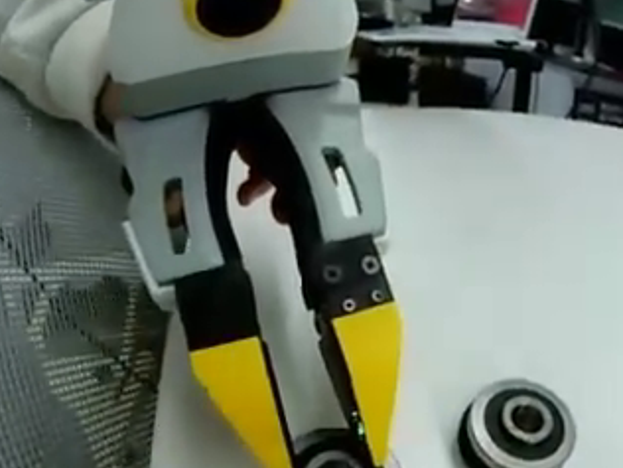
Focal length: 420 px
[request] Guess how far the point at 594,2 is from the lens.
A) 311.0 in B) 93.9 in C) 170.9 in
[reply] B
[request] Is distance camera to the point at 462,42 smaller than 30 in?
A) No B) Yes
[reply] B
[request] How far back from the lens is the point at 476,70?
A) 95.0 in B) 27.3 in C) 51.0 in
[reply] A
[request] From the camera's point of view, how much farther is the point at 606,129 than the point at 507,218?
A) 20.2 in B) 11.4 in
[reply] B
[request] Which of these two is further from the camera: the point at 560,423, the point at 162,386?
A) the point at 162,386 B) the point at 560,423
[reply] A
[request] How far is the point at 162,386 to the point at 462,42?
A) 11.6 in B) 23.7 in
[reply] B
[request] Compute the norm of the vector from the point at 560,423 to the point at 594,2.
A) 71.5 in B) 144.6 in C) 592.1 in D) 292.6 in
[reply] B
